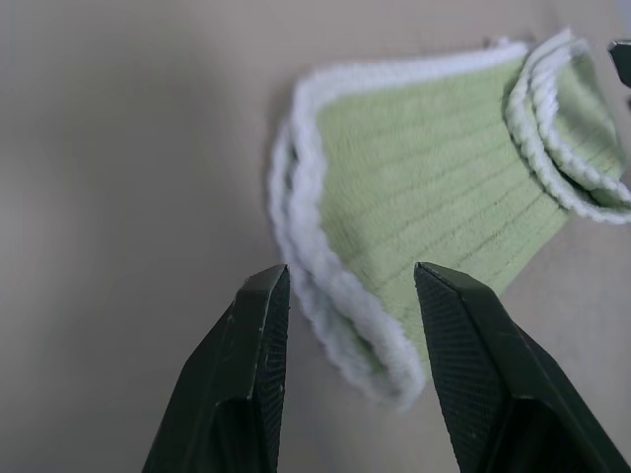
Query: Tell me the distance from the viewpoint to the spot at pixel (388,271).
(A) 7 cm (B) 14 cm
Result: (B)
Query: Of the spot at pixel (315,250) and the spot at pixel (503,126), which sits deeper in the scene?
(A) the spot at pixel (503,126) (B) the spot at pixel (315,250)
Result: (A)
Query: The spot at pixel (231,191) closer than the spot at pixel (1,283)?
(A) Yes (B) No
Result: (B)
